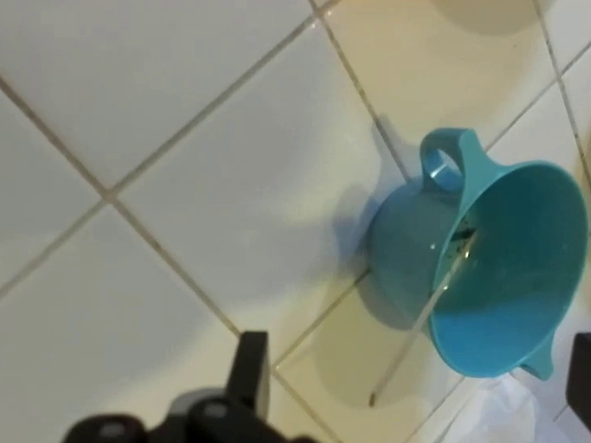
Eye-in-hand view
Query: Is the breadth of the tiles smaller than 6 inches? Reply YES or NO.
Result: YES.
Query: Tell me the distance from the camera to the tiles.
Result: In camera coordinates, the tiles have a depth of 9.7 inches.
